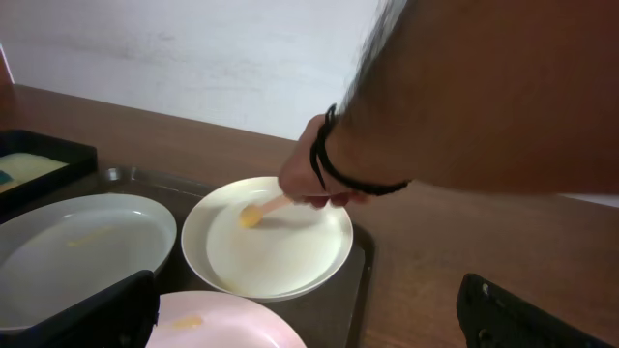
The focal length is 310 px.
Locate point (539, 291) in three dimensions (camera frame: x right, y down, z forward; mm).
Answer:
(257, 131, 343)

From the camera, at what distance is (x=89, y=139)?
590 mm

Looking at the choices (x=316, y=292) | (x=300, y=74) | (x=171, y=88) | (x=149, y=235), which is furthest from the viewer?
(x=171, y=88)

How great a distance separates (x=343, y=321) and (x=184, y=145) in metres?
0.459

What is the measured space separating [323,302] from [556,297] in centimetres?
25.6

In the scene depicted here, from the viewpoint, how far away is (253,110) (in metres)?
0.676

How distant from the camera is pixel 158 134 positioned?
63.7cm

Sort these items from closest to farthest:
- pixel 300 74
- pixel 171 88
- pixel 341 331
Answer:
pixel 341 331
pixel 300 74
pixel 171 88

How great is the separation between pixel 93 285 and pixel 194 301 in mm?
110

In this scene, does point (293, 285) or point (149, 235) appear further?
point (149, 235)

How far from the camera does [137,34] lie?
0.682m

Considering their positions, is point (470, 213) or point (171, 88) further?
point (171, 88)

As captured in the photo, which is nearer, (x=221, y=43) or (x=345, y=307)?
(x=345, y=307)

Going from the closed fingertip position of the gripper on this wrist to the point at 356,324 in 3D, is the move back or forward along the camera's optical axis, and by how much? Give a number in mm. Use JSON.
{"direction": "forward", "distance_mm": 190}

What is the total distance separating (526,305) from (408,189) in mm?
467

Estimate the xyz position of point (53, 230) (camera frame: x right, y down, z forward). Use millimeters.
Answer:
(-289, 66, 354)

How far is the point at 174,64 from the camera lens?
0.686m

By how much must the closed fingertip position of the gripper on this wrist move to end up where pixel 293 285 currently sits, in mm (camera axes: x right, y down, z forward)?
(-13, 79, 220)

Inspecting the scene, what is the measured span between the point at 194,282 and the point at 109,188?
9.09 inches

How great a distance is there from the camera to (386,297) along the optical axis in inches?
12.49

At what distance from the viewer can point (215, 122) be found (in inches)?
28.33

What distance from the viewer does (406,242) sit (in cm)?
40.1

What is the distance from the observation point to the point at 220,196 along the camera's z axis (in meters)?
0.392

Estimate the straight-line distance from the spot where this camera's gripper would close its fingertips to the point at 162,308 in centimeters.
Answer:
22.3

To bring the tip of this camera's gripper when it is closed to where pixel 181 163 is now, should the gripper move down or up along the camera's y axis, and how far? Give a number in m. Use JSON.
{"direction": "up", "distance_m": 0.050}

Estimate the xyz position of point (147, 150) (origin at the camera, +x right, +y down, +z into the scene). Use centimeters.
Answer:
(-29.2, -4.1, 57.4)

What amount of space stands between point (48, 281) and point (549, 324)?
382 mm
